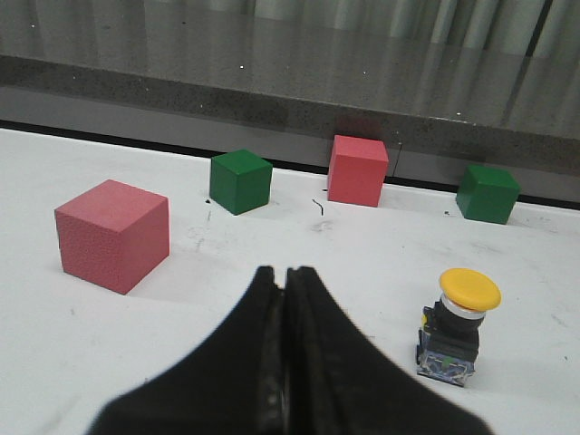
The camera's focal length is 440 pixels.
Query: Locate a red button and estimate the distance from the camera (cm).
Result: not in view
Query: how wide would u say the green cube at pixel 240,181 is
Result: 6.5 cm
Query: Point to a red cube.
Result: 358,169
